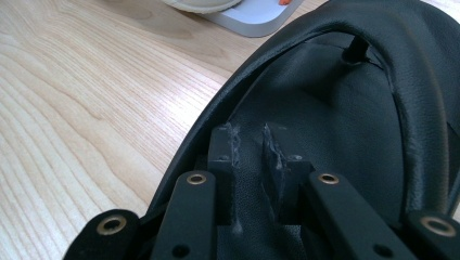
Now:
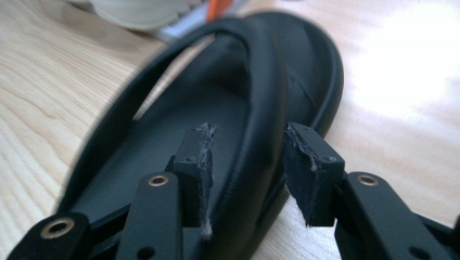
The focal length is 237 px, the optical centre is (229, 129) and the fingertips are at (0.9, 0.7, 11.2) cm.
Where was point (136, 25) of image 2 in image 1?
[194, 7]
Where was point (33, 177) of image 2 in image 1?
[84, 192]
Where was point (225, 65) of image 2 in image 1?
[316, 66]
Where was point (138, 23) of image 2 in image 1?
[197, 4]
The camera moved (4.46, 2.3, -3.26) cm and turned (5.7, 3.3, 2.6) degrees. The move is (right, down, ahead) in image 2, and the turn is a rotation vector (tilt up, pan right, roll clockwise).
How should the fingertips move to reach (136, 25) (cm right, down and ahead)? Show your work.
Same point in image 1: (194, 7)
Lens distortion: small
Without the rotation = (194, 7) rotated by (-5.7, -3.3, -2.6) degrees = (177, 36)
Parallax in x = 177 - 136 = 41 px
Pixels from centre = 177 - 229 = -52 px
Depth = (focal length * move right - pixels from centre * move ahead) / parallax = (237 * 4.46 - (-52) * (-3.26)) / 41 = (1057.02 - 169.52) / 41 = 887.5 / 41 = 21.6 cm
Right of the camera: about -8.6 cm
Down from the camera: about -9.7 cm
Offset = (right, down, depth) - fingertips = (-8.6, -9.7, 21.6) - (0.9, 0.7, 11.2) = (-9.5, -10.4, 10.4) cm
If I closed now, would that point be between the fingertips? no
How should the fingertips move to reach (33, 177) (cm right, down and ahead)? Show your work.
Same point in image 1: (84, 192)
Lens distortion: small
Without the rotation = (84, 192) rotated by (-5.7, -3.3, -2.6) degrees = (63, 228)
Parallax in y = 228 - 177 = 51 px
Pixels from centre = 228 - 129 = 99 px
Depth = (focal length * move down - pixels from centre * move ahead) / parallax = (237 * 2.3 - 99 * (-3.26)) / 51 = (545.1 - (-322.74)) / 51 = 867.84 / 51 = 17.0 cm
Right of the camera: about -14.3 cm
Down from the camera: about 3.4 cm
Offset = (right, down, depth) - fingertips = (-14.3, 3.4, 17.0) - (0.9, 0.7, 11.2) = (-15.2, 2.7, 5.8) cm
If I closed now, would that point be between the fingertips? no
